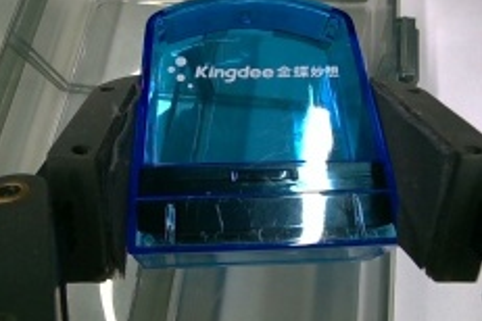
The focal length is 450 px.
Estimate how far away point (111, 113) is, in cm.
8.7
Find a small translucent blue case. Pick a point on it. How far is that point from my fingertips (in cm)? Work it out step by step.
Where the fingertips would meet: pixel (265, 120), depth ≈ 11.2 cm
Small translucent blue case: pixel (263, 180), depth ≈ 8.7 cm
Ahead = object depth − fingertip depth = 8.7 − 11.2 = -2.5 cm
Right of the fingertips ≈ -0.2 cm
Down from the fingertips ≈ 1.1 cm
Straight-line distance = √(ahead² + right² + down²) = √((-2.5)² + (-0.2)² + 1.1²) = 2.7 cm
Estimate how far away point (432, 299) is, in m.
0.144
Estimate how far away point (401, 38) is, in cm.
14.1
